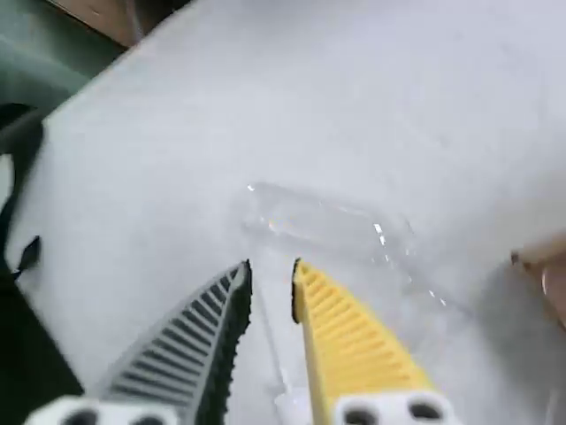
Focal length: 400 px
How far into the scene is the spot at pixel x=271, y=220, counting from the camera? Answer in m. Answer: 0.272
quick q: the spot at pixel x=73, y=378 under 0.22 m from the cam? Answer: no
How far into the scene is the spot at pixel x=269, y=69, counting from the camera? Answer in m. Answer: 0.297
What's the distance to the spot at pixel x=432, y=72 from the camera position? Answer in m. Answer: 0.249
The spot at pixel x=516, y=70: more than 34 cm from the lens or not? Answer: no
